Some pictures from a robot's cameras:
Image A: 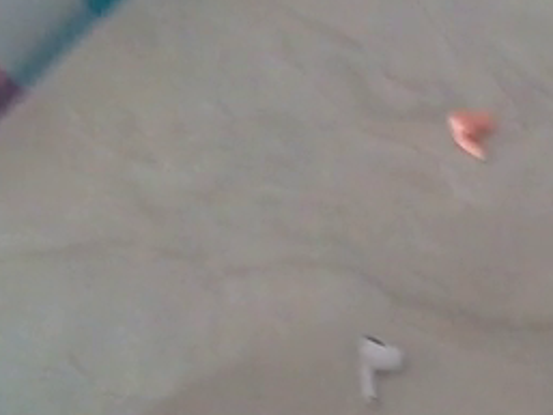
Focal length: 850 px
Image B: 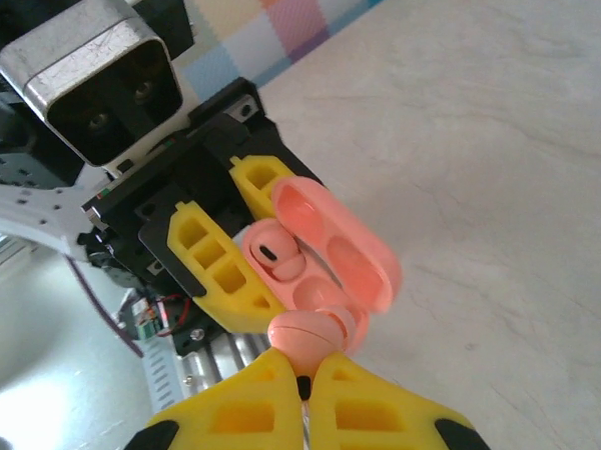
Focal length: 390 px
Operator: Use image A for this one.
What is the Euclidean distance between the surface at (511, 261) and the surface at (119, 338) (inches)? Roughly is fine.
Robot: 9in
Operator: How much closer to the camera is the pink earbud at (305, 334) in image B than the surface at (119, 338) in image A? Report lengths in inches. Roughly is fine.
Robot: 16in
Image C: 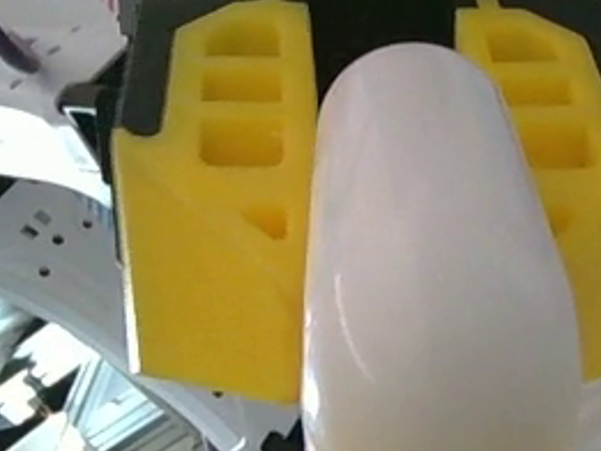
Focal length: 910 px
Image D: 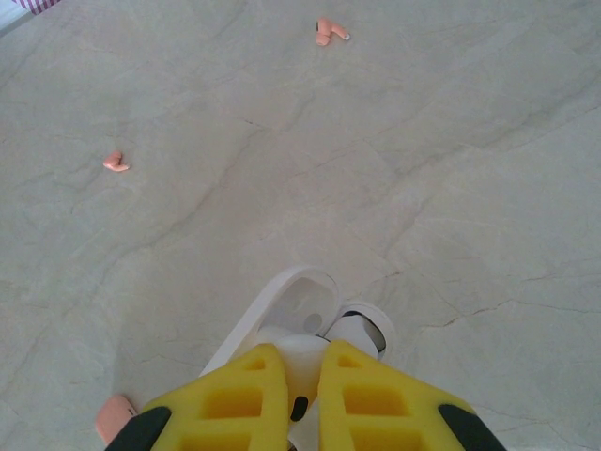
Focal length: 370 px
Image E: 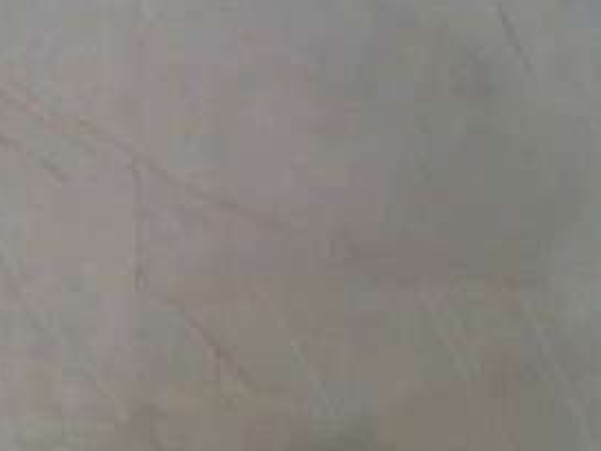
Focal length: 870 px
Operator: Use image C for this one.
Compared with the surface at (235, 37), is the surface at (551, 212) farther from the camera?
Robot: no
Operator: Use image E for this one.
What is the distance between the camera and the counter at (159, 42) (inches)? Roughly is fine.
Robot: 5in
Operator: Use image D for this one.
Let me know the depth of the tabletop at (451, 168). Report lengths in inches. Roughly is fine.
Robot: 11in
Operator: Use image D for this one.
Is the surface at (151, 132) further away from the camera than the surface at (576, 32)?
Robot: yes
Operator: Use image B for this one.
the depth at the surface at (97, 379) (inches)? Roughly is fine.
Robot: 19in
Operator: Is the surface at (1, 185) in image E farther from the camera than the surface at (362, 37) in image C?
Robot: no
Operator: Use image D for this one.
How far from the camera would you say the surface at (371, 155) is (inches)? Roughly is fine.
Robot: 12in
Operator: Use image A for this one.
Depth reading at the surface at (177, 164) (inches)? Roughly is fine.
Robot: 22in
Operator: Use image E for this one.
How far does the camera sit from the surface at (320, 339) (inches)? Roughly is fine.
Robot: 5in
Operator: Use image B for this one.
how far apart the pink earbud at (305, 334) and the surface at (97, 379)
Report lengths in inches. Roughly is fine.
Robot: 20in
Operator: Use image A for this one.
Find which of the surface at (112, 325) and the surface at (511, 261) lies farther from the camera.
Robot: the surface at (112, 325)
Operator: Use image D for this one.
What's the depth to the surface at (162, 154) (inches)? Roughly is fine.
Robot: 16in
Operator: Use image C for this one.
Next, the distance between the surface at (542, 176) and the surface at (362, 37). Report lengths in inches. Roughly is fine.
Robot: 2in
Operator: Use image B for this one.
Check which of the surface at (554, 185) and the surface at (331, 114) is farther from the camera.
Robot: the surface at (331, 114)
